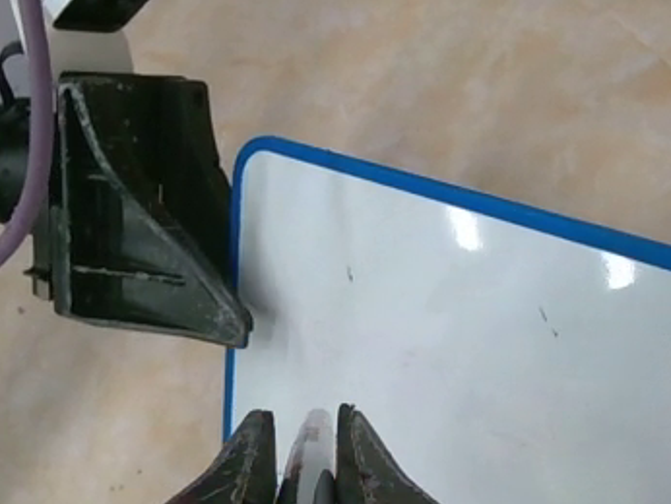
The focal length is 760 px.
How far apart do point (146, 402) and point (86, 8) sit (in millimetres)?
259

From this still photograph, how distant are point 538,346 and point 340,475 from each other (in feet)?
0.473

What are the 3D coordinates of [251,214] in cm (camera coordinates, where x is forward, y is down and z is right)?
(32.8, -1.6, -3.6)

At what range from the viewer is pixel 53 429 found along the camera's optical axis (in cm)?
51.9

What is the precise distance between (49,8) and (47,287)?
0.113 m

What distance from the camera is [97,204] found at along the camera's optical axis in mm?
310

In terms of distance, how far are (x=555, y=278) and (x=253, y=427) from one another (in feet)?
0.440

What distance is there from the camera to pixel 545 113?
43.1cm

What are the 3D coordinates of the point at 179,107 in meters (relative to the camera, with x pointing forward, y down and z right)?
(0.350, -0.065, -0.071)

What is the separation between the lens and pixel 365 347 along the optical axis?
29.3 cm

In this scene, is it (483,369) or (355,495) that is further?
(483,369)

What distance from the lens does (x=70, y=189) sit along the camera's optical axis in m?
0.304

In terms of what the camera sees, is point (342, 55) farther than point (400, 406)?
Yes

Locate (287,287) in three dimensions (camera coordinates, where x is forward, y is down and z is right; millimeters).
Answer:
(320, 15, -20)

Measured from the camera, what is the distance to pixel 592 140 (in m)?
0.408

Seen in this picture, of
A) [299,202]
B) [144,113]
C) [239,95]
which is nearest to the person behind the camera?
[299,202]

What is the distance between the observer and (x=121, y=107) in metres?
0.321

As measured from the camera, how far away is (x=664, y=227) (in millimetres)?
366

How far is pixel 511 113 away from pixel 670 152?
9.4 cm

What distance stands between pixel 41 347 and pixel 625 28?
0.447 meters

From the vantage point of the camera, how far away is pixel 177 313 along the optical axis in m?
0.310

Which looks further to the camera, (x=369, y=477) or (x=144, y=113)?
(x=144, y=113)

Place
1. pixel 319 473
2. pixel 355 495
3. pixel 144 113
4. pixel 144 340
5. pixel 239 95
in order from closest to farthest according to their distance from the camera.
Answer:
pixel 355 495 → pixel 319 473 → pixel 144 113 → pixel 144 340 → pixel 239 95
